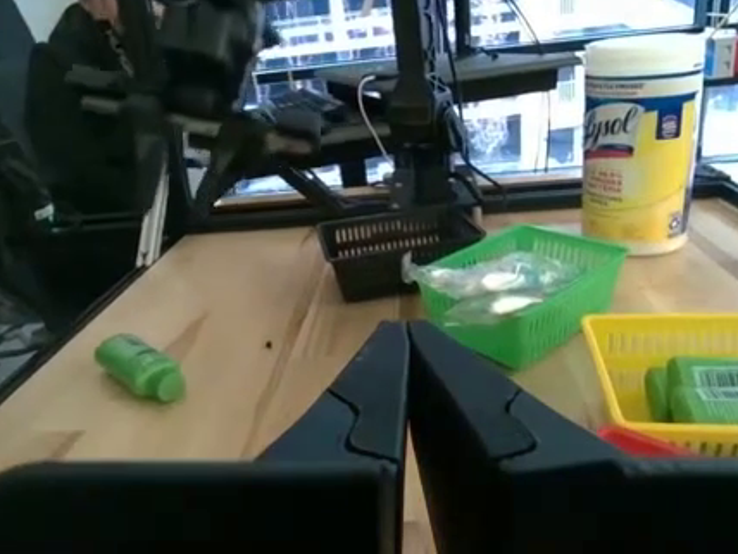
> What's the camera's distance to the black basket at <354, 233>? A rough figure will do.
About 645mm.
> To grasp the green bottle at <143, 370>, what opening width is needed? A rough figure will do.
About 35mm.
